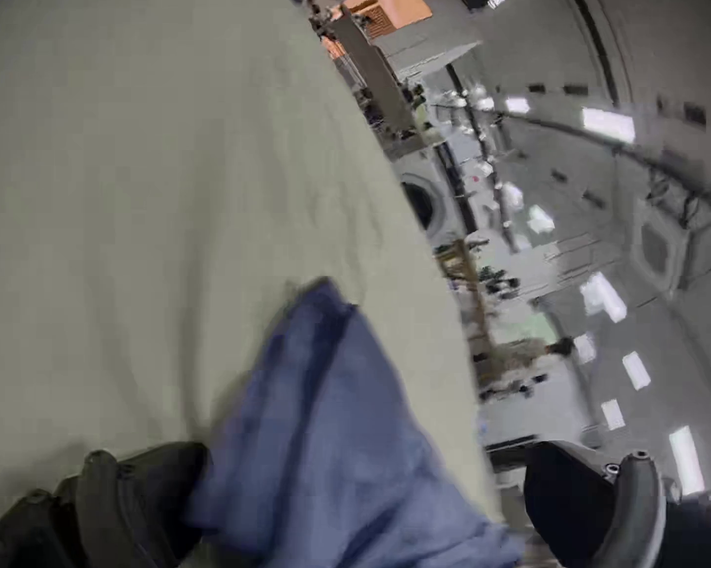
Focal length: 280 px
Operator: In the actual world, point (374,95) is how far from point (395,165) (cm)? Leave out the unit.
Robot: 40.1
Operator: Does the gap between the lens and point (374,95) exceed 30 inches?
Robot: Yes
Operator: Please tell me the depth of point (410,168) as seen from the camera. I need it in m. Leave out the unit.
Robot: 1.377
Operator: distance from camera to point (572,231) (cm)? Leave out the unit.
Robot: 593.2
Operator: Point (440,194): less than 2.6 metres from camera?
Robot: Yes
